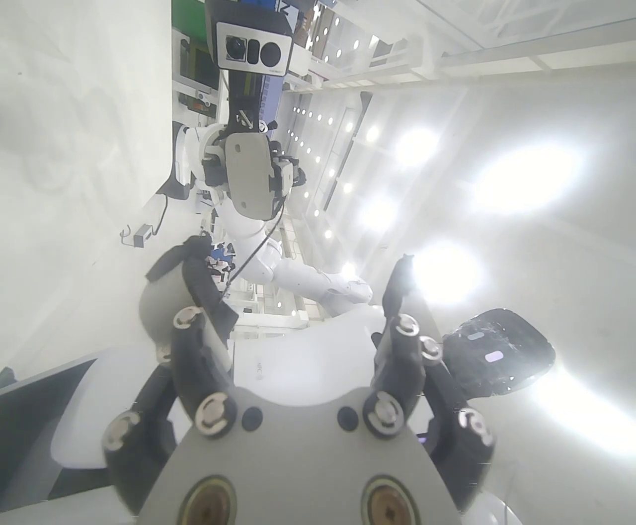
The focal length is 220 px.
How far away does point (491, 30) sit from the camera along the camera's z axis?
3942 millimetres

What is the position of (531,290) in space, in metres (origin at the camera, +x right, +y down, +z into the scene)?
(3.628, 0.478, 3.561)

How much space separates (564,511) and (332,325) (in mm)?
5124

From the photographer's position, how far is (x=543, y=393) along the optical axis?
3097mm

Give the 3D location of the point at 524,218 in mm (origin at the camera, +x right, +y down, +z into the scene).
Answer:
(3612, -698, 3667)

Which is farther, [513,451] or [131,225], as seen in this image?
[513,451]

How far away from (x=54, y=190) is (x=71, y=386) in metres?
0.332

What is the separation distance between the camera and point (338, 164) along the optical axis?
21.326 feet

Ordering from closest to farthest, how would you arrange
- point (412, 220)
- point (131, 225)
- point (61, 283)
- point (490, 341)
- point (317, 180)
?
point (61, 283) < point (490, 341) < point (131, 225) < point (412, 220) < point (317, 180)

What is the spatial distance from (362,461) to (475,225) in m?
5.195

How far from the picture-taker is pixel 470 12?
3.959 m

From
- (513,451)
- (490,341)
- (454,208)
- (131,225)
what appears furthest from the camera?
(454,208)

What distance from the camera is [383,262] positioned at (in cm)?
540.3

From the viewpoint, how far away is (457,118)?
439.2cm

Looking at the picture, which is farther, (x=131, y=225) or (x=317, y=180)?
(x=317, y=180)

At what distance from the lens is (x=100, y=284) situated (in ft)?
5.521

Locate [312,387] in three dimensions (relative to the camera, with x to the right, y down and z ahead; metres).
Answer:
(0.011, 0.201, 0.352)

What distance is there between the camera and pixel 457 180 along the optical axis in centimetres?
435.1

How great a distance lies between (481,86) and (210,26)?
6.046 meters

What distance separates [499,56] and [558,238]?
322.0 centimetres

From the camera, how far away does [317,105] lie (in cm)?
699.5

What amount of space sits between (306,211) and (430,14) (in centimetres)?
495.2

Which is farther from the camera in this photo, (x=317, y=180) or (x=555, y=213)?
(x=317, y=180)
